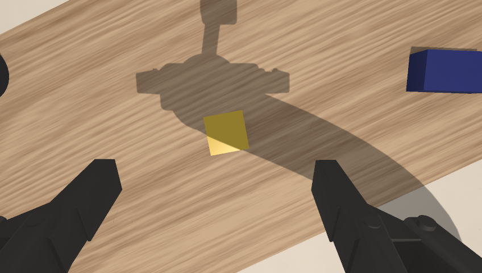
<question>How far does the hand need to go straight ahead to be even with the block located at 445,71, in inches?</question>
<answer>7.5 in.</answer>
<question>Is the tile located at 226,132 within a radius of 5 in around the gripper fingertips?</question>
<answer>No.</answer>
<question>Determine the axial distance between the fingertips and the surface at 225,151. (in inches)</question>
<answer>7.0 in.</answer>
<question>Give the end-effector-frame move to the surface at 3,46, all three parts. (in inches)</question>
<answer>Left by 9.8 in; up by 0.7 in; forward by 8.5 in.</answer>
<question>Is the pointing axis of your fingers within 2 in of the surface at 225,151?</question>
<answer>No.</answer>
